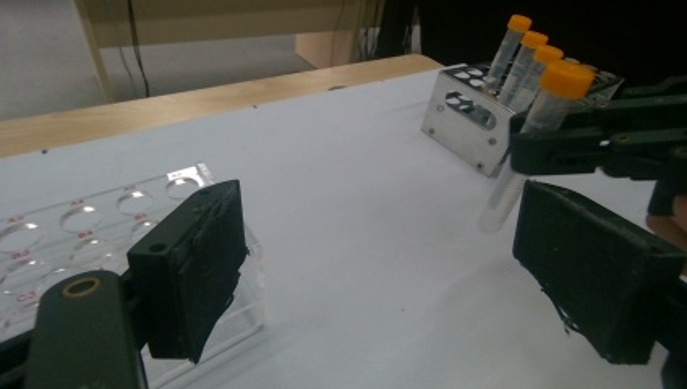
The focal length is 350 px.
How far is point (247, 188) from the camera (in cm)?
30.4
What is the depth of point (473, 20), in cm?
122.6
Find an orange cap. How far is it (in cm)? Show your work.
Location: (566, 76)
Edges: (544, 72), (589, 87)
Size in the image = √((589 − 544)² + (87 − 72)²) = 47 px
True size ≈ 2.1 cm
Depth = focal length × true size ÷ size in the image = 350 × 2.1 ÷ 47 = 15.6 cm
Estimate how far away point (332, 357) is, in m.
0.21
